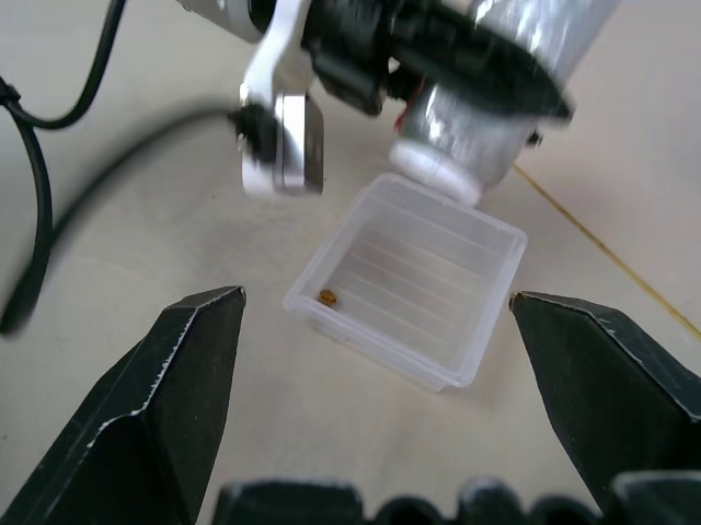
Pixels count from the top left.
Question: In three-dimensional space, how far apart are the surface at column 659, row 424 and the box at column 411, row 291?
1) 37.9 centimeters 2) 69.9 centimeters 3) 20.5 centimeters
Answer: 3)

Question: Please compare the box at column 411, row 291 and the surface at column 451, row 416 and say which is nearer to the camera.
1) the box at column 411, row 291 2) the surface at column 451, row 416
Answer: 2)

Question: Give me the depth of the surface at column 659, row 424.
1) 6.0 centimeters 2) 3.2 centimeters
Answer: 1)

Question: What's the depth to the surface at column 252, row 141?
1) 33.2 centimeters 2) 15.3 centimeters
Answer: 2)

Question: Based on this photo, what's the distance between the surface at column 362, row 431 and the surface at column 451, row 416?
1) 2.9 centimeters 2) 4.7 centimeters
Answer: 2)

Question: Of the two, the surface at column 207, row 455 and the surface at column 466, row 24, which is closest to the camera?
1) the surface at column 207, row 455 2) the surface at column 466, row 24
Answer: 1)

Question: Would you say the surface at column 472, row 126 or the surface at column 362, row 431 is farther from the camera?
1) the surface at column 362, row 431 2) the surface at column 472, row 126
Answer: 1)

Question: Between the surface at column 466, row 24 and the surface at column 252, row 141, how far is it?
1) 18.5 centimeters 2) 3.9 centimeters 3) 8.4 centimeters
Answer: 3)

